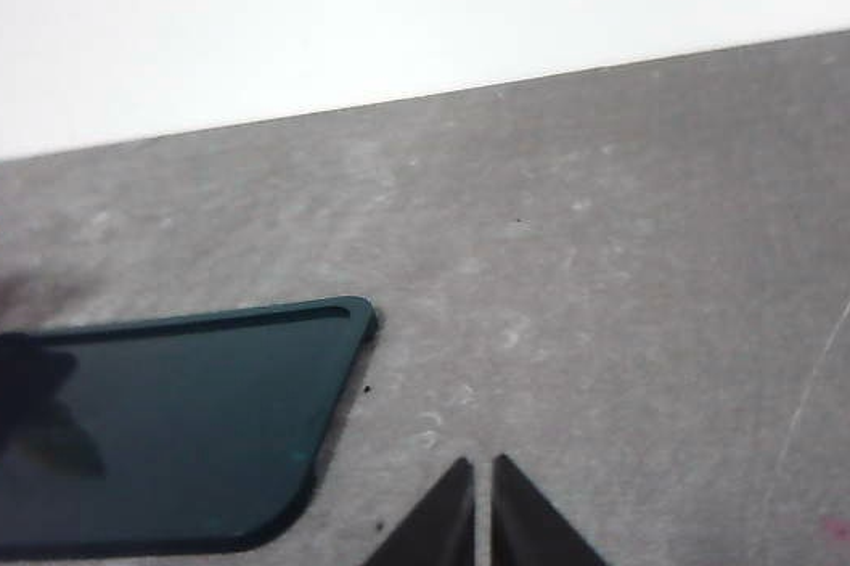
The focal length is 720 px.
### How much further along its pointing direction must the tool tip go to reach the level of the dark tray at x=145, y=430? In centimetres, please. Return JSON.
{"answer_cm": 19.8}

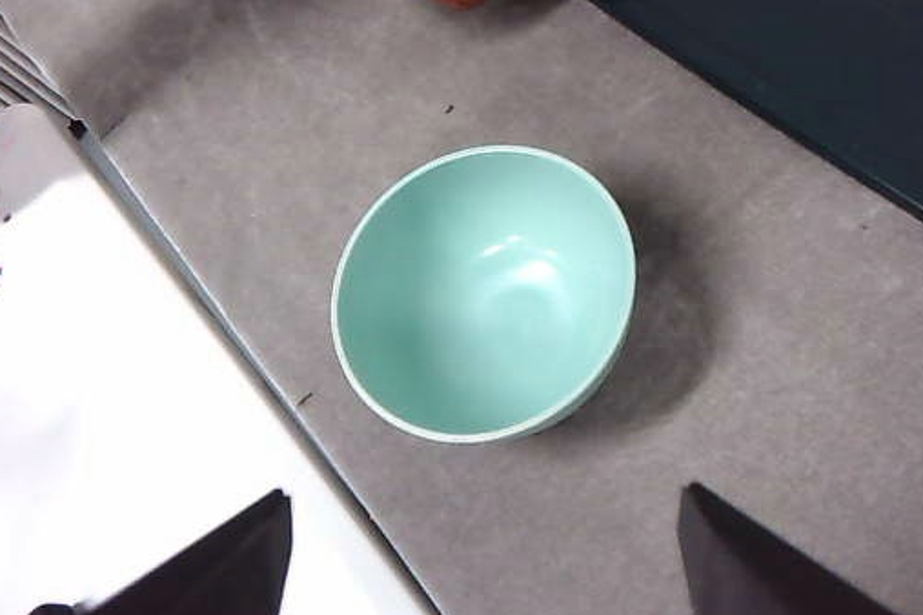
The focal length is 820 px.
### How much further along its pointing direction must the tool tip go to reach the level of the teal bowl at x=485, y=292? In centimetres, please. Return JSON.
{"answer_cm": 23.6}

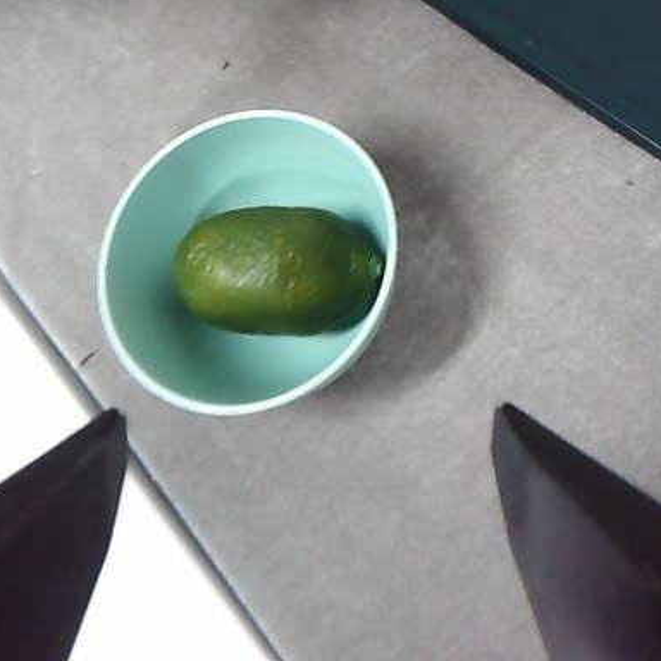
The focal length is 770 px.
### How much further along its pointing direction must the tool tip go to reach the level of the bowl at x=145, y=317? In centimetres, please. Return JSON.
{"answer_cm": 16.7}

